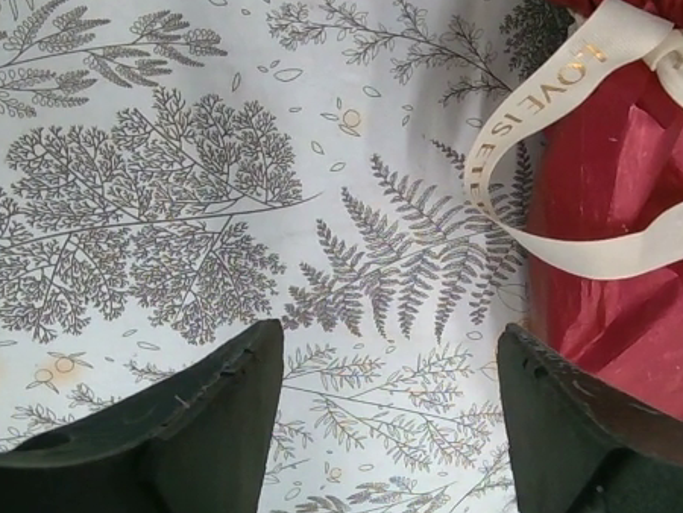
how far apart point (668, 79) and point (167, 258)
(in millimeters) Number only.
204
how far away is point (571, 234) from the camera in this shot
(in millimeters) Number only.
231
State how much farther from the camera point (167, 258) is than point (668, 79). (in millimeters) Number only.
53
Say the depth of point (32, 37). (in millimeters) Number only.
216
